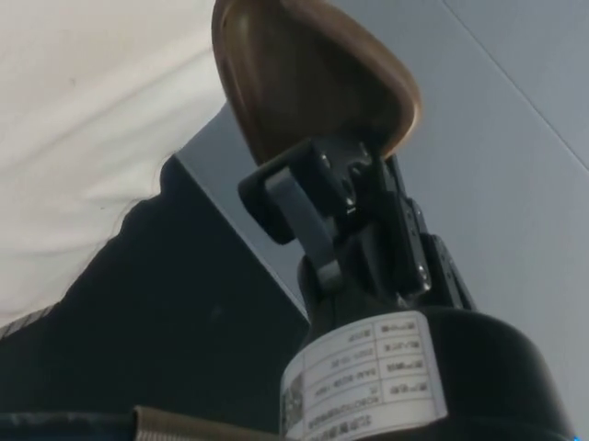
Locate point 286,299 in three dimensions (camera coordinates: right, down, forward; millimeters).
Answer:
(-26, 184, 1499)

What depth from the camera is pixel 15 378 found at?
1.275 metres

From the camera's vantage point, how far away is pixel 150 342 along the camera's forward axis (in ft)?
4.676

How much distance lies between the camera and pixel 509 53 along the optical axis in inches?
45.13

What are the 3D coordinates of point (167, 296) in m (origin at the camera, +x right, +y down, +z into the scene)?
(-0.334, 0.171, 1.460)

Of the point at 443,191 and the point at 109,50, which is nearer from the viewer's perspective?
the point at 109,50

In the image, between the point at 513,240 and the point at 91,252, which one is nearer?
the point at 91,252

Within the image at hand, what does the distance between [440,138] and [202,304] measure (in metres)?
0.729

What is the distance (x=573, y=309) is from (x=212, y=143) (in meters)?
0.942

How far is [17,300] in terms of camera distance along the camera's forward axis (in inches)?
34.28

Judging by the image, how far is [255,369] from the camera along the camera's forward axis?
1.457 metres

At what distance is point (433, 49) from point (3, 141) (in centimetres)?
95.8

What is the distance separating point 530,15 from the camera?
3.595 feet

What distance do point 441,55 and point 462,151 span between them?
0.212 metres

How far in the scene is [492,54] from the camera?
1.161 m

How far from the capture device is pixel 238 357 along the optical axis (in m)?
1.459

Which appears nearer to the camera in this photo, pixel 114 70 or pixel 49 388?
pixel 114 70
